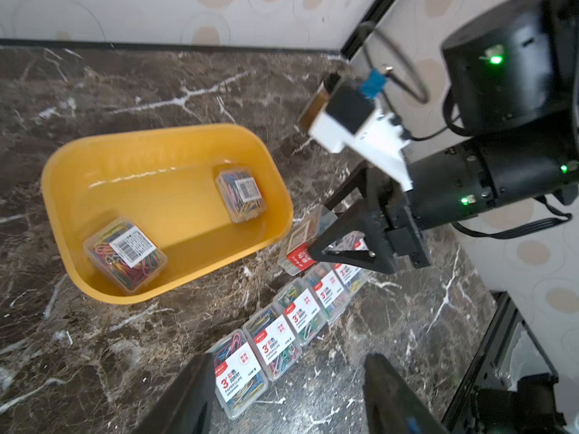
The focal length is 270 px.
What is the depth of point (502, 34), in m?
0.144
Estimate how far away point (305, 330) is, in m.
0.347
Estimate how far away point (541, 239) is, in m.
0.589
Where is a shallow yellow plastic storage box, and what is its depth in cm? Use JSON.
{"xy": [141, 176], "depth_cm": 33.7}
